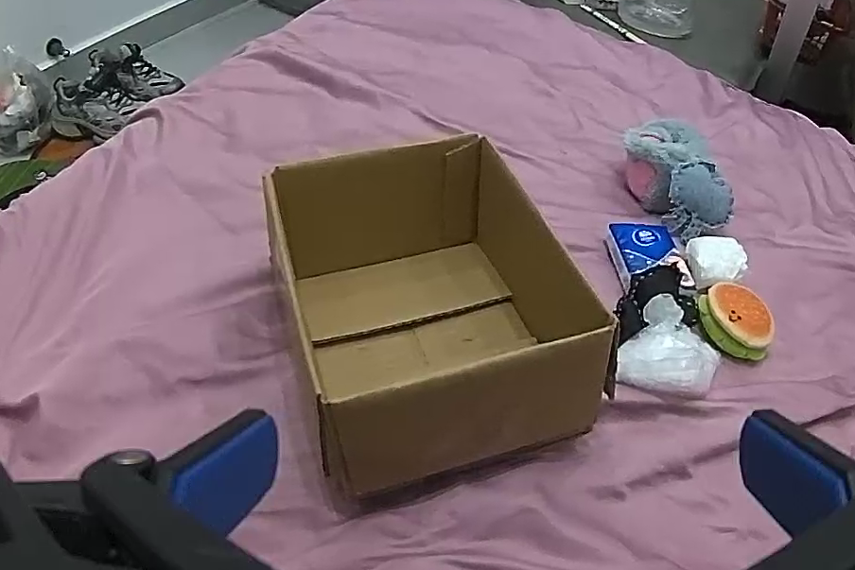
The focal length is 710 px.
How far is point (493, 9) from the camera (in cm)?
85.4
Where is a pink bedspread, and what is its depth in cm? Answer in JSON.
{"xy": [113, 315], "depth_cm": 44.4}
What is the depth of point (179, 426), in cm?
39.4
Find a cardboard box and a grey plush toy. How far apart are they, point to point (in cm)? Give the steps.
Cardboard box: at (454, 336), depth: about 46.6 cm
Grey plush toy: at (674, 178), depth: about 56.3 cm
Gap in the image plane: about 20.6 cm
Depth gap = 56.3 - 46.6 = 9.7 cm
Total distance = sqrt(gap in the image plane^2 + depth gap^2) = sqrt(20.6^2 + 9.7^2) = 22.8 cm
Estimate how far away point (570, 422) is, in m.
0.38
